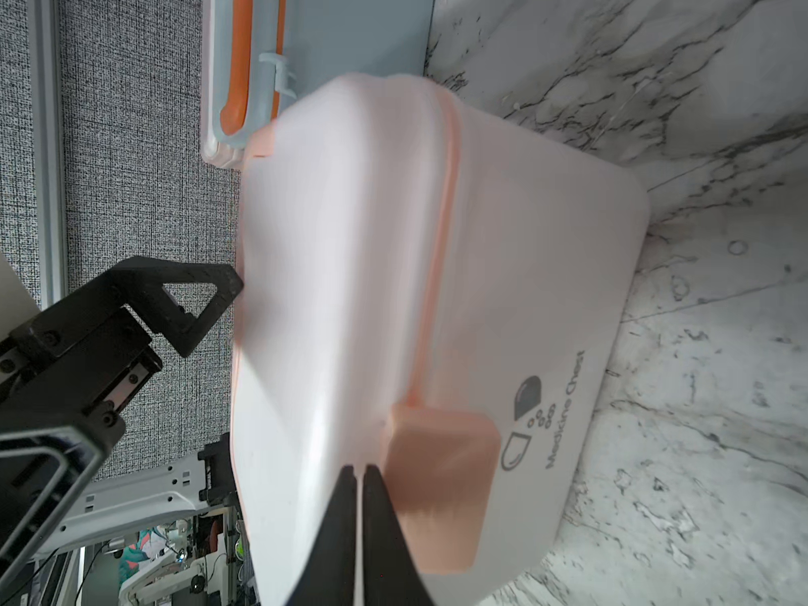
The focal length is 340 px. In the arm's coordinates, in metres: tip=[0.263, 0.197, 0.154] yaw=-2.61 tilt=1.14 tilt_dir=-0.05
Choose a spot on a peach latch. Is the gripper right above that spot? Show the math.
Peach latch: pixel (443, 483)
Going straight down, the gripper lands at: (525, 443)
Gap right in the picture ≈ 0.009 m, after correcting for the viewing angle (in raw pixels, the point is left of the landing spot)
Gap up in the picture ≈ 0.000 m
Picture right, in the arm's axes = (cos(yaw), sin(yaw)) = (cos(-2.61), sin(-2.61)) = (-0.862, -0.507)
Picture up, in the arm's axes = (-sin(yaw), cos(yaw)) = (0.507, -0.862)
Move = gap right × picture right + gap up × picture up = 0.009 × (-0.862, -0.507) + 0.000 × (0.507, -0.862) = (-0.008, -0.005) m
Goal = tip + move = (0.263, 0.197) + (-0.008, -0.005) = (0.255, 0.192) m
Length of the move = √((-0.008)² + (-0.005)²) = 0.009 m
Lined up (within 0.02 m)? 0.009 < 0.02, so yes
